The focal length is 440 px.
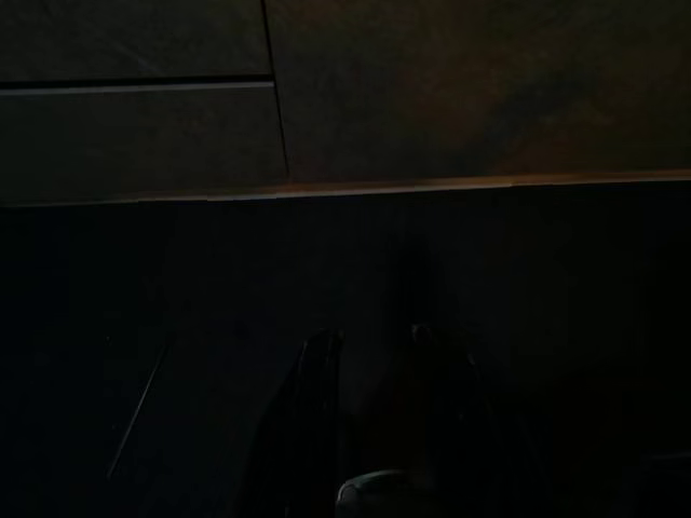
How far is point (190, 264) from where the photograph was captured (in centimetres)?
69.5

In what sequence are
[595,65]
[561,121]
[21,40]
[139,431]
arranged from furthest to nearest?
[139,431]
[561,121]
[595,65]
[21,40]

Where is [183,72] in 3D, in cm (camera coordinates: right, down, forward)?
(-14.3, -15.9, 37.7)

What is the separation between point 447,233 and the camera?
2.393 feet

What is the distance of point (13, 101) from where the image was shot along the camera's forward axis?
1.304 ft

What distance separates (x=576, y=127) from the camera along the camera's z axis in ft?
1.728

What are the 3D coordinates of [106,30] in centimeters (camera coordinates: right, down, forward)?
(-18.0, -16.8, 32.3)

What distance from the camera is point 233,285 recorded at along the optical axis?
690 mm

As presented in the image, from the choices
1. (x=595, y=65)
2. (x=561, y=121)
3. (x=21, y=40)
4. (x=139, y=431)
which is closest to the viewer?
(x=21, y=40)

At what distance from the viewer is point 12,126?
1.436 ft

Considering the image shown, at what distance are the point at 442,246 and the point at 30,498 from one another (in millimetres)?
707

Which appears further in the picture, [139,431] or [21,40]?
[139,431]

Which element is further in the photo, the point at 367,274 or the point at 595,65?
the point at 367,274

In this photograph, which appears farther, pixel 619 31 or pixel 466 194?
pixel 466 194

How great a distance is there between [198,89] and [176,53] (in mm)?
48

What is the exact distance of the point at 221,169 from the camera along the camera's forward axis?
0.574m

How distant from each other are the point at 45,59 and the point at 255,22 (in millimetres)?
175

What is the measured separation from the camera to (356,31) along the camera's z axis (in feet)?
1.127

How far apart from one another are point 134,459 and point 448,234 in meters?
0.588

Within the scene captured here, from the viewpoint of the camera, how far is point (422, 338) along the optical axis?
96 mm

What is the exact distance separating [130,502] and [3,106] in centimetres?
52.6

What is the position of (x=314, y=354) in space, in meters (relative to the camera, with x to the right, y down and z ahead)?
(-0.007, 0.021, 0.093)

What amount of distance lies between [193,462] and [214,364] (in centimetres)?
14.0
